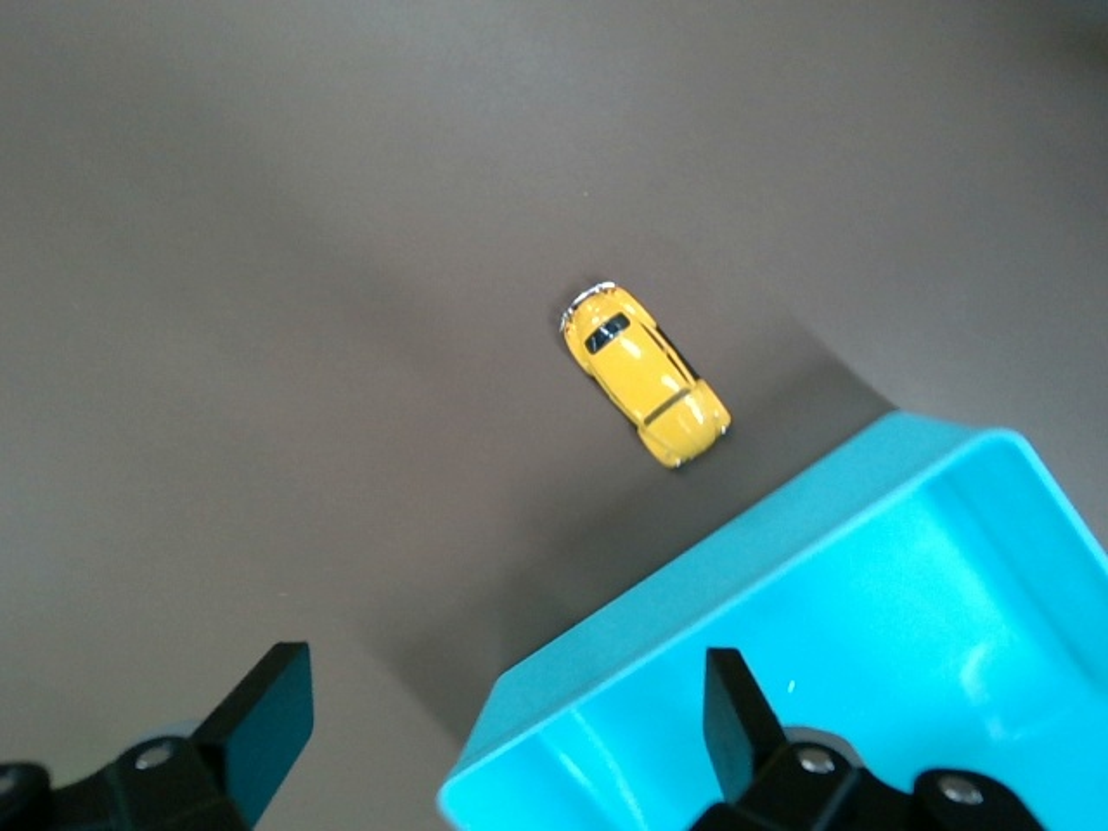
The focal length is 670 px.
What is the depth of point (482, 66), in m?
0.355
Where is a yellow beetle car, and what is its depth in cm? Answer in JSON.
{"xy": [613, 336], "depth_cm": 35.4}
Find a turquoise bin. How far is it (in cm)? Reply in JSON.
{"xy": [909, 598], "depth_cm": 39.5}
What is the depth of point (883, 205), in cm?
35.4
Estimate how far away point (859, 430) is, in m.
0.380
